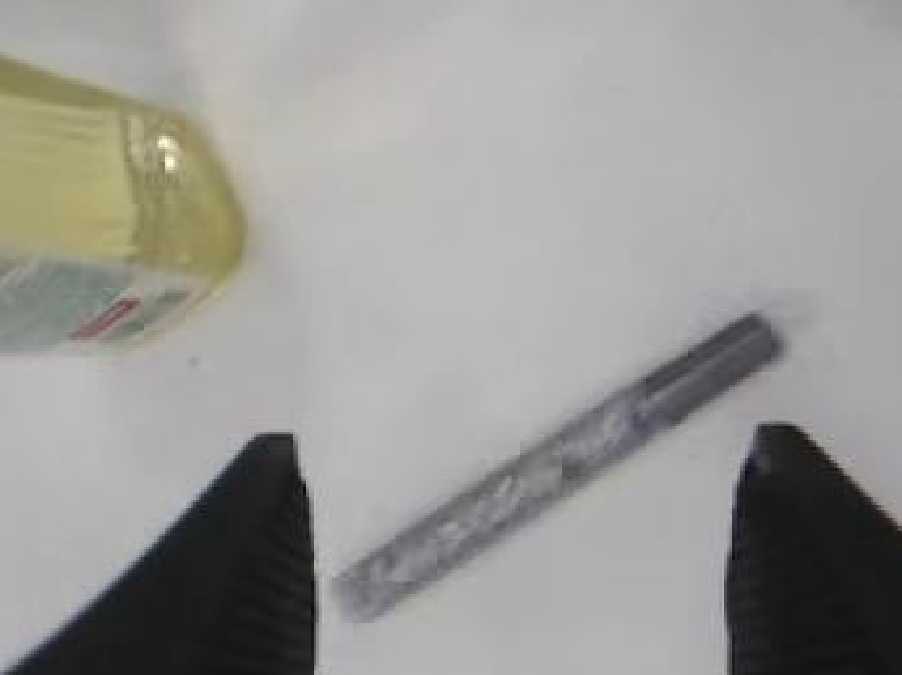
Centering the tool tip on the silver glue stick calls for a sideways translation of 0.6 inches right.
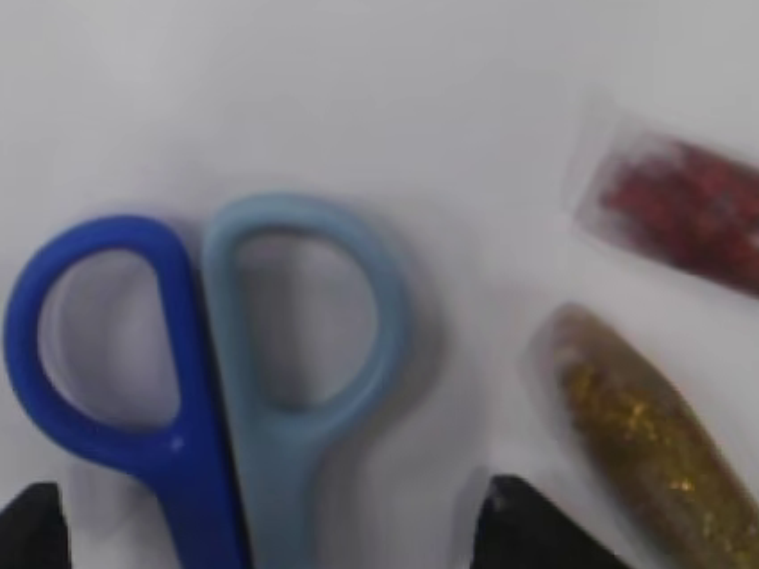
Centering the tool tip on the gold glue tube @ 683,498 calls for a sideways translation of 2.1 inches right.
